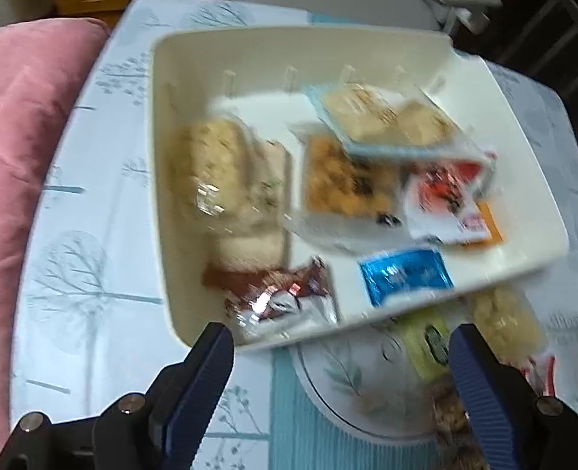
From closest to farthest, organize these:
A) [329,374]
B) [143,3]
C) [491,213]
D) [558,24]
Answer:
[329,374] → [491,213] → [143,3] → [558,24]

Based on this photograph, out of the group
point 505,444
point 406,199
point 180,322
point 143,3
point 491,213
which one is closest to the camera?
point 505,444

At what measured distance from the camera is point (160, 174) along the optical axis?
23.4 centimetres

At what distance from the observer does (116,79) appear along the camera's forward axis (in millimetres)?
343

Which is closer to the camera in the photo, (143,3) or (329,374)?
(329,374)

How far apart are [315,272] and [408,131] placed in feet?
0.438

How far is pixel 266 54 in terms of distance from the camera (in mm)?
308

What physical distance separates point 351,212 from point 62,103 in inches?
19.67

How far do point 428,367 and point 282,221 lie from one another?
0.168 metres

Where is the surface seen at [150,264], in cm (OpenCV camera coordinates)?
(-11.3, 2.4, 28.8)

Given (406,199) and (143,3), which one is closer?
(406,199)

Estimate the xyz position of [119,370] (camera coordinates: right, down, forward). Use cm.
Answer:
(-13.4, 10.3, 25.5)

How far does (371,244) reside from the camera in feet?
0.959

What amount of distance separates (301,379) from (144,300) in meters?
0.137

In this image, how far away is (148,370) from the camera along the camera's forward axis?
259 millimetres

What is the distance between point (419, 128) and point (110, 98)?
0.975 ft

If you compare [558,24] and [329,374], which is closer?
[329,374]

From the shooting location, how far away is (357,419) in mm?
270

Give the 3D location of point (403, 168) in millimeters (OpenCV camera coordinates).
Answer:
(98, -58, 309)

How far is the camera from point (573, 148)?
16.99 inches

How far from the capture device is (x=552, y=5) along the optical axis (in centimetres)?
59.8

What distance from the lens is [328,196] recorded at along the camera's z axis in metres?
0.282

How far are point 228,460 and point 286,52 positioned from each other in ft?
1.124
